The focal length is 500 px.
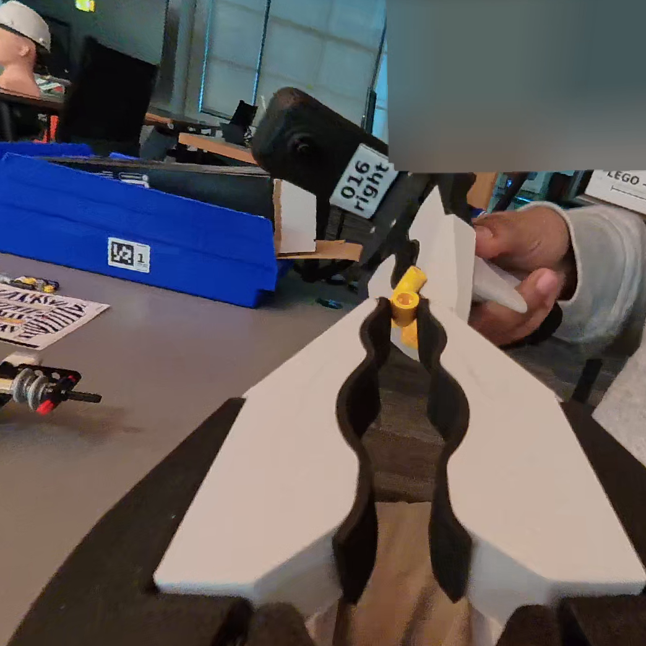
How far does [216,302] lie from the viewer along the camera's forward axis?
0.57 metres

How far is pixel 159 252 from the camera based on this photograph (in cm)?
56.3

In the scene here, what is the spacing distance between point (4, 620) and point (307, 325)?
39.0 centimetres

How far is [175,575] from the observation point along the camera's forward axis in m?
0.07

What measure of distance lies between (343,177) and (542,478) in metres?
0.25

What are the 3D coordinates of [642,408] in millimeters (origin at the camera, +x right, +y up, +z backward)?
(172, -46, -238)

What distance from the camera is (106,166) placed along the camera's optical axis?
589 millimetres

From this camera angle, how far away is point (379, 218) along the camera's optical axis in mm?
305

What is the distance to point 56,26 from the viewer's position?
12.823 ft

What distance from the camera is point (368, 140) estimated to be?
0.942 ft

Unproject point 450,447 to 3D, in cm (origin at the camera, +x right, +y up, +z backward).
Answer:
(2.7, -2.6, -10.0)

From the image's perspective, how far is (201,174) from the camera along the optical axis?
57.8 cm

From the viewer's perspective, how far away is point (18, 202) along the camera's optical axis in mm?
559

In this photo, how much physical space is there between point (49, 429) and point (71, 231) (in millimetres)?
305

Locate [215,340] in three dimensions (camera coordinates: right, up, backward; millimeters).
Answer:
(-91, -18, -479)
